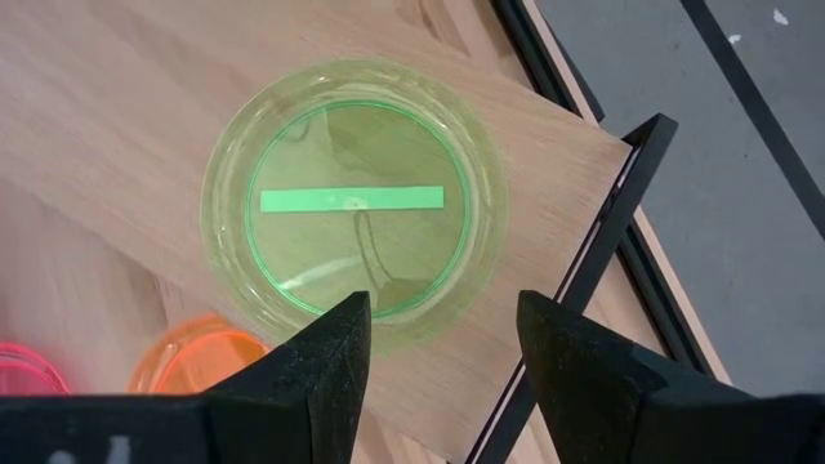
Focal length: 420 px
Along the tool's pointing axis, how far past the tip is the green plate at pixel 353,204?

5.1 inches

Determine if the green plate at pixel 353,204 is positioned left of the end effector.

Yes

